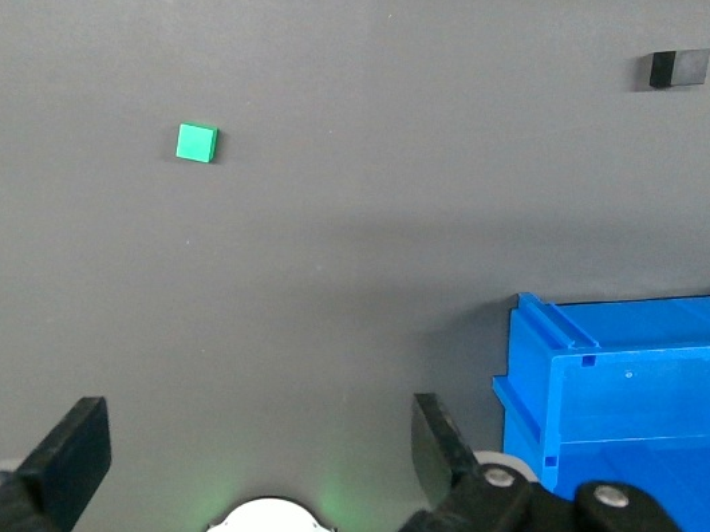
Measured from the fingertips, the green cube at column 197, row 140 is 0.442 m away.
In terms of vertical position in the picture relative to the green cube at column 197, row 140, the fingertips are further down.
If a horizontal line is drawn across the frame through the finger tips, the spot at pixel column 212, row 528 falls below it.
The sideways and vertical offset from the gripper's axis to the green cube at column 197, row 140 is 0.096 m left and 0.128 m up.
